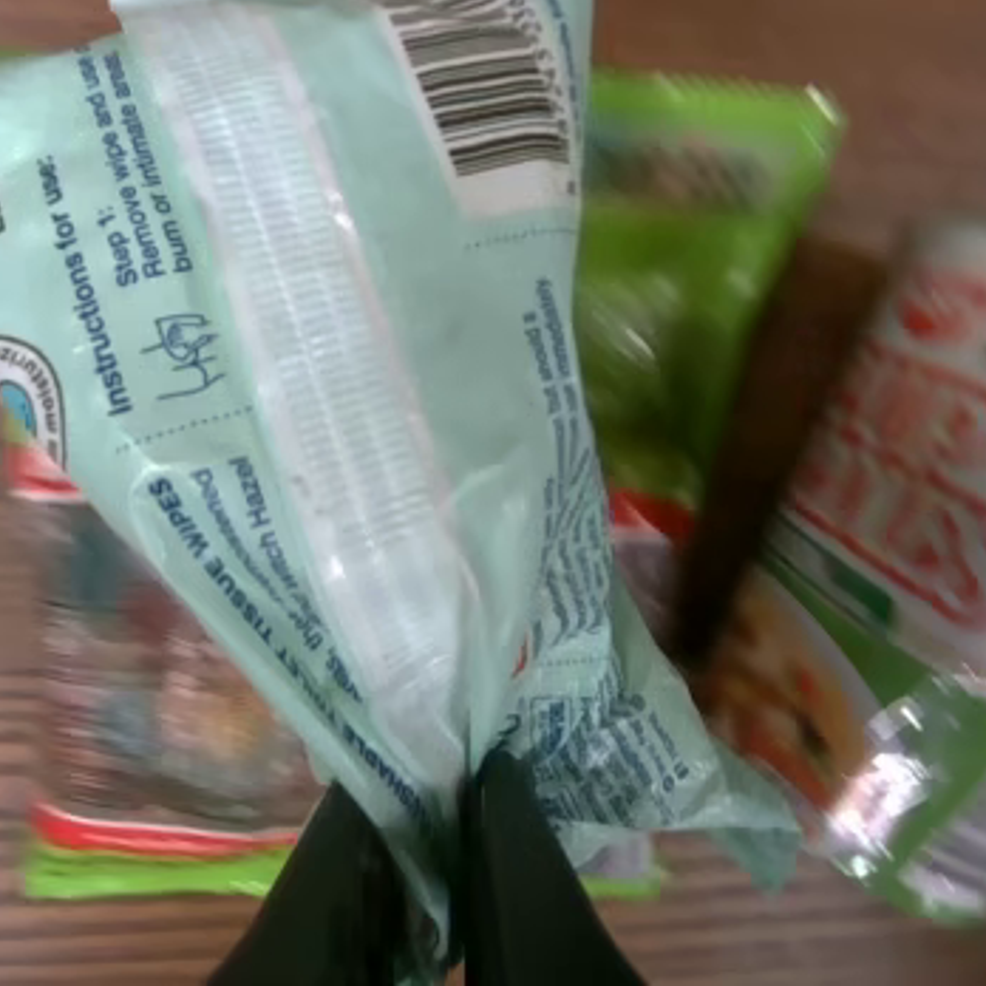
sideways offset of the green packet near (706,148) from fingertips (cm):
4.8 right
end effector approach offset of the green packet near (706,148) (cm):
9.6
